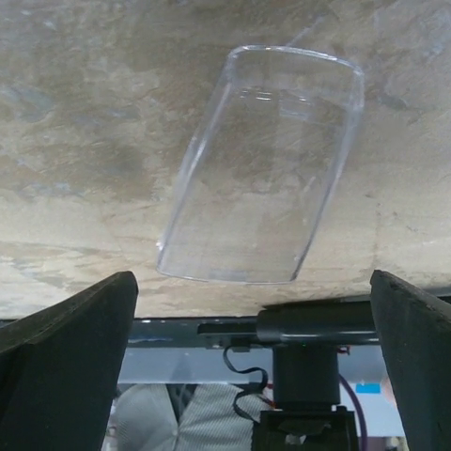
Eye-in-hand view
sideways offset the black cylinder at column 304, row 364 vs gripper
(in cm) Right 4.6 centimetres.
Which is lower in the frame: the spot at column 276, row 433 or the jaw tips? The spot at column 276, row 433.
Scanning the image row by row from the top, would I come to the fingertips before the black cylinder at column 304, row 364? Yes.
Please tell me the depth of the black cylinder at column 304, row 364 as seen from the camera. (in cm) 36.5 centimetres.
